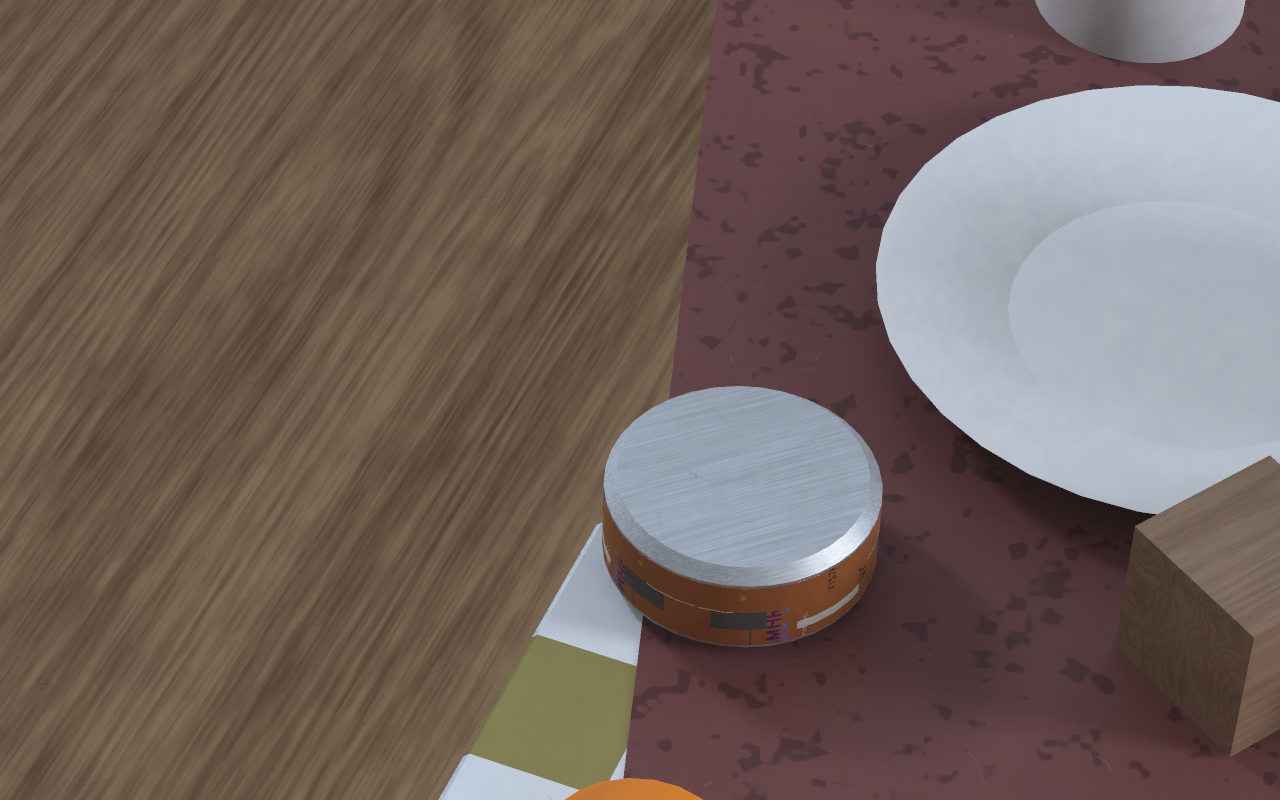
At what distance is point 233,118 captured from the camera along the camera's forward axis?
8.684ft

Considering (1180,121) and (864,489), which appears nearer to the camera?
(864,489)

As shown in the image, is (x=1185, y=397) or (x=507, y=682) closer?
(x=507, y=682)

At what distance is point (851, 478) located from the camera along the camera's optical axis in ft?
3.867

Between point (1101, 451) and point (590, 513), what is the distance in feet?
3.871

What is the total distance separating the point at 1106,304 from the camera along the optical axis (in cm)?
128.2

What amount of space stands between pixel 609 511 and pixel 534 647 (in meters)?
0.047

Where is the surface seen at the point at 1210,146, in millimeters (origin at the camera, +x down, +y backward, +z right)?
(-87, -1328, 195)

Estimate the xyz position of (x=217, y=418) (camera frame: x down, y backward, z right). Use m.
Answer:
(0.012, -2.441, -0.266)

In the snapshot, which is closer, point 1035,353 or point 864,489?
point 864,489

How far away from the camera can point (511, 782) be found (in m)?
1.136

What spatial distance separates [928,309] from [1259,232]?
12.6 centimetres

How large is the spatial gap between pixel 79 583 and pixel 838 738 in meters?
1.252

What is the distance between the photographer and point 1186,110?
1336mm

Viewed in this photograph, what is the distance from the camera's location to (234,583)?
7.682 ft

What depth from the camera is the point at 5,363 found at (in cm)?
247.2

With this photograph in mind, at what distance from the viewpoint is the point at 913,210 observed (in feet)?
4.245

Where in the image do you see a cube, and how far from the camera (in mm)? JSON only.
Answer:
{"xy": [1211, 606], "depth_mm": 1125}
